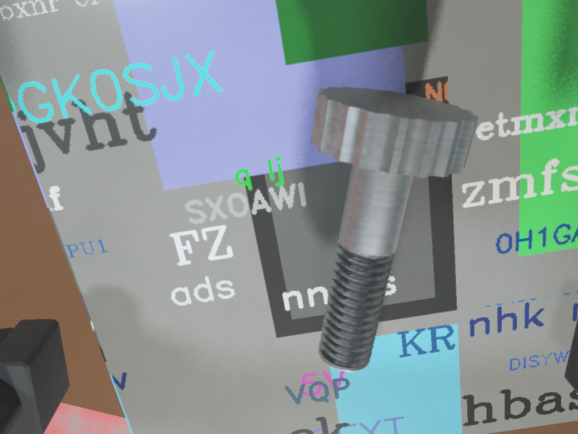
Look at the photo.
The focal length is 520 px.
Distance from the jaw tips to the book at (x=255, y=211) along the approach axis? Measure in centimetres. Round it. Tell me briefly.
Along the gripper's pointing direction, the book at (x=255, y=211) lies ahead of the fingertips by 2cm.
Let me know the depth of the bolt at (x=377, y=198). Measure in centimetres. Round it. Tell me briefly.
In camera coordinates, the bolt at (x=377, y=198) has a depth of 9cm.
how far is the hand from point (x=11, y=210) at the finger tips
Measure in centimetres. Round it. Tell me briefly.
Point (x=11, y=210) is located 10cm from the end effector's fingertips.
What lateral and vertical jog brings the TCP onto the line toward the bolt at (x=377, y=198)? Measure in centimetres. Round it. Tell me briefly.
To point right at the bolt at (x=377, y=198), I need to shift 1cm right and 3cm up.
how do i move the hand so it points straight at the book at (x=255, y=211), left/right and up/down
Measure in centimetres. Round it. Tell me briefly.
The end effector points straight at the book at (x=255, y=211) after shifting 1cm left and 2cm up.
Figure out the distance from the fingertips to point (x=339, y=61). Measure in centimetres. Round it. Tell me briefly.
The gap between the jaw tips and point (x=339, y=61) is about 6cm.
